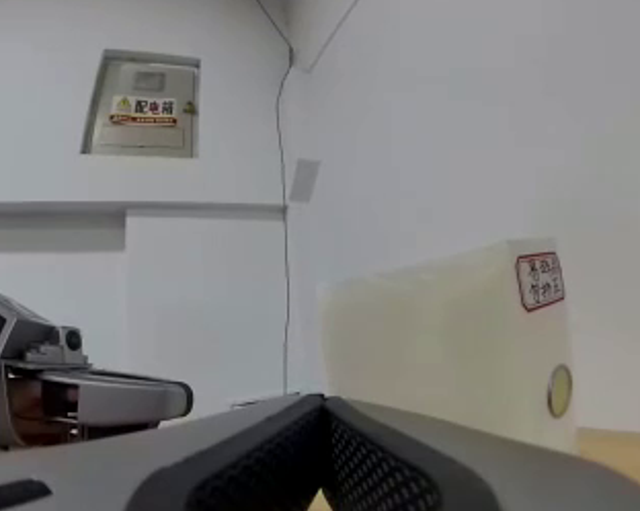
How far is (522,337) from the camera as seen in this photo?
5.57 inches

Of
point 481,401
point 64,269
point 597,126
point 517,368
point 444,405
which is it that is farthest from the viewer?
point 64,269

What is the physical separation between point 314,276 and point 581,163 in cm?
101.5

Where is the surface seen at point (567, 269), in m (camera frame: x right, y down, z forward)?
(0.450, 0.032, 0.480)

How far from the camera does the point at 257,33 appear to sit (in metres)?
1.468

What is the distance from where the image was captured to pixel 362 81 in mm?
999

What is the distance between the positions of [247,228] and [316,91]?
686 mm

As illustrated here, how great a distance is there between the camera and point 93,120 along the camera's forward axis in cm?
106.4

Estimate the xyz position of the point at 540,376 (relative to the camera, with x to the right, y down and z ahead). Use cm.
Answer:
(11.5, 6.5, 13.8)

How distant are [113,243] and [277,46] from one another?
132.7 centimetres

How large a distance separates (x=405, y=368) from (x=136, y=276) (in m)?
1.101

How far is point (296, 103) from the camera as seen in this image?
54.54 inches

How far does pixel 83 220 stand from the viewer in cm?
107.5

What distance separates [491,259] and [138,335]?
1163mm

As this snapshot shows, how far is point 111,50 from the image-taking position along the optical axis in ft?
3.684

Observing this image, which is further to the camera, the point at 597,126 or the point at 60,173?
the point at 60,173

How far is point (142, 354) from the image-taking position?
999 mm

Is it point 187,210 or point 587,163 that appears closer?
point 587,163

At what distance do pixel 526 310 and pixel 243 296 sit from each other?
3.716 ft

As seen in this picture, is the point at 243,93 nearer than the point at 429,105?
No

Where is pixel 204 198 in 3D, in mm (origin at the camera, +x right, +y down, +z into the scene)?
(-462, -225, 1176)

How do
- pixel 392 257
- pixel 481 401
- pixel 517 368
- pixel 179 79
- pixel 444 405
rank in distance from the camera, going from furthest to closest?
pixel 179 79, pixel 392 257, pixel 444 405, pixel 481 401, pixel 517 368

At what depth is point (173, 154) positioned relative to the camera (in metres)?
1.190
